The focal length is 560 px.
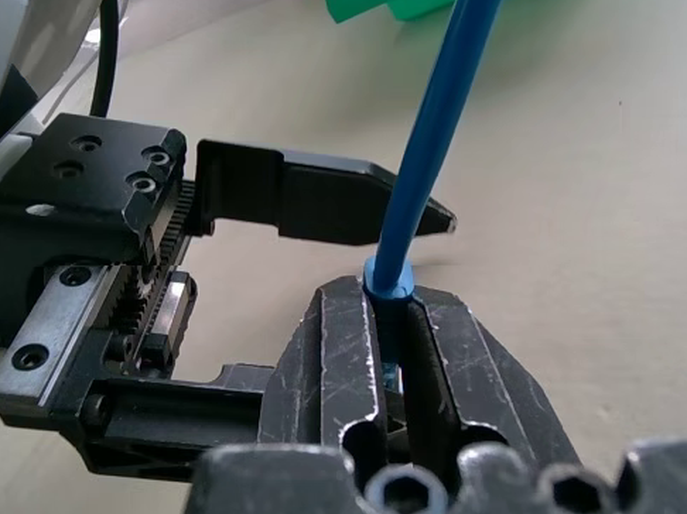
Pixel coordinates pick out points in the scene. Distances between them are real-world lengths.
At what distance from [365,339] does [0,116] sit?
0.069 meters

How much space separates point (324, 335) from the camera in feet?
0.262

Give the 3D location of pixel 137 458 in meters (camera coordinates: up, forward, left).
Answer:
(-0.036, 0.095, 0.036)

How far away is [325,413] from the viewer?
0.063 meters

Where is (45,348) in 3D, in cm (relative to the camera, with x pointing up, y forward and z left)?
(-1.6, 9.5, 5.2)

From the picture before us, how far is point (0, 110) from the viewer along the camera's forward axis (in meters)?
0.089

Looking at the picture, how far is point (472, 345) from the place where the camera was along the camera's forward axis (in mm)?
78

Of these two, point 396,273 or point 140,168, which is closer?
point 396,273

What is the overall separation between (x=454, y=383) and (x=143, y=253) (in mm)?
75

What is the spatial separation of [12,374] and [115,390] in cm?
1.6

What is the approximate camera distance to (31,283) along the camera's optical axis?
0.113 meters

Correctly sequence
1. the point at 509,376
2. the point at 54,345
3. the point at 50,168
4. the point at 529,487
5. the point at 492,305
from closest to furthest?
1. the point at 529,487
2. the point at 509,376
3. the point at 54,345
4. the point at 50,168
5. the point at 492,305

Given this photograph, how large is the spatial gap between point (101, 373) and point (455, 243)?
104 mm

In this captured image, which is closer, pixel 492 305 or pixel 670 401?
pixel 670 401

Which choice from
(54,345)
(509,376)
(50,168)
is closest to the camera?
(509,376)

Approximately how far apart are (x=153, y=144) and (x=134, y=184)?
0.054 feet

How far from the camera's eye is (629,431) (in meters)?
0.106

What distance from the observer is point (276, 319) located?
0.186m

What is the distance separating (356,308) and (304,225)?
76mm

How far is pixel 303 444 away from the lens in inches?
2.39

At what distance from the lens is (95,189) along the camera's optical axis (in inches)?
4.56

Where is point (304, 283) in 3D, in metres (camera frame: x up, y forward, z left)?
(-0.009, 0.189, 0.013)

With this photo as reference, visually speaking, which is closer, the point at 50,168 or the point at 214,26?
the point at 50,168
